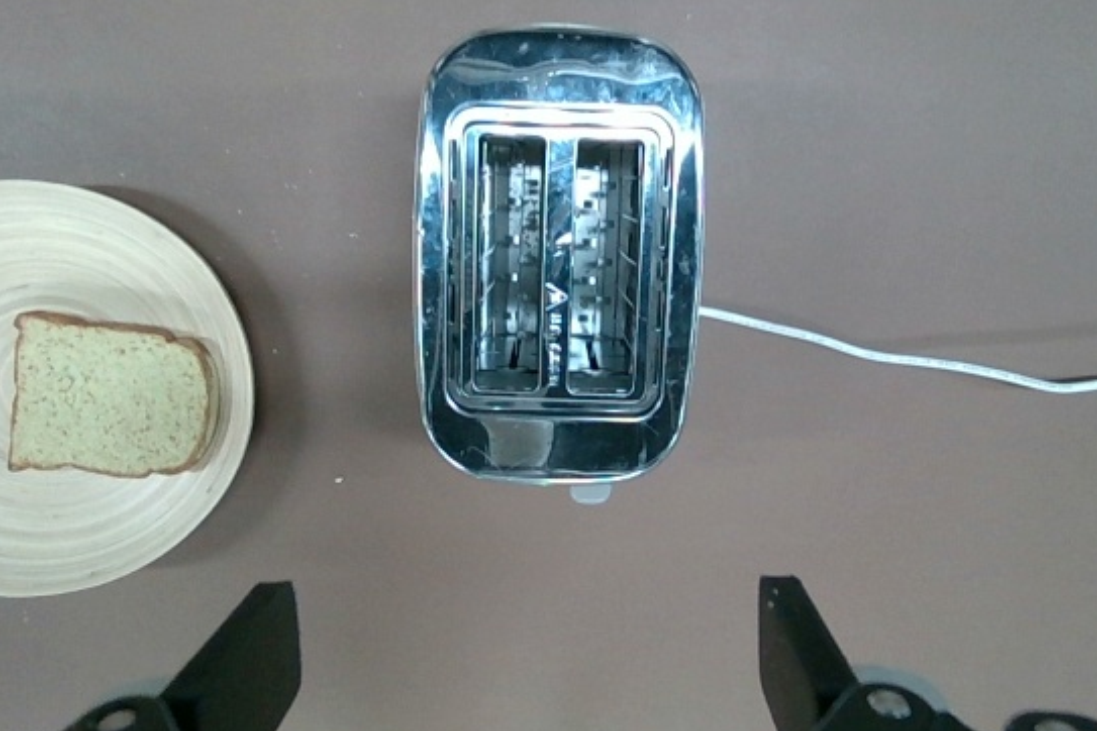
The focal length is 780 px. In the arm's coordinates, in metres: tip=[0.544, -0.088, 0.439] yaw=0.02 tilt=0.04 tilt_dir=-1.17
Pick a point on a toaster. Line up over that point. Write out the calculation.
Toaster: at (558, 285)
Spot straight below the gripper: (549, 346)
Gap right in the image ~ 0.006 m
Gap up in the image ~ 0.032 m
Image right, in the arm's axes = (cos(yaw), sin(yaw)) = (cos(0.02), sin(0.02)) = (1.000, 0.020)
Image up, in the arm's axes = (-sin(yaw), cos(yaw)) = (-0.020, 1.000)
Move = gap right * image right + gap up * image up = 0.006 * (1.000, 0.020) + 0.032 * (-0.020, 1.000) = (0.005, 0.032) m
New position = tip + move = (0.544, -0.088) + (0.005, 0.032) = (0.549, -0.056) m
Distance to move = sqrt(0.005**2 + 0.032**2) = 0.032 m
Lined up already (within 0.02 m)? 0.032 >= 0.02, so no
